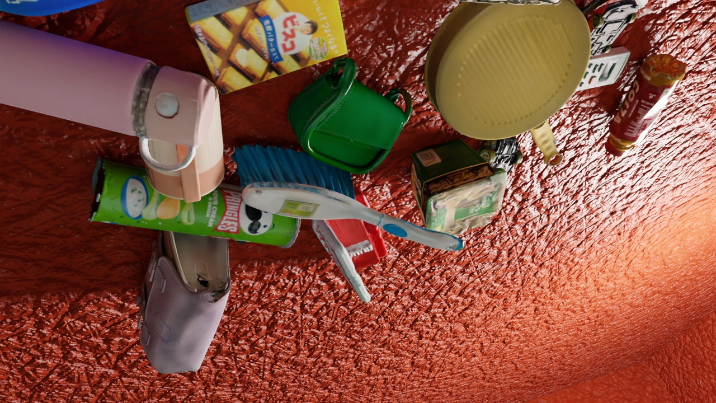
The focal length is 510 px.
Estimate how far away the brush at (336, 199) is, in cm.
65.2
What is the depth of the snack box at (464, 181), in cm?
74.0
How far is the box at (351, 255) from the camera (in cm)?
79.9
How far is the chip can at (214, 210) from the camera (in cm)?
61.2
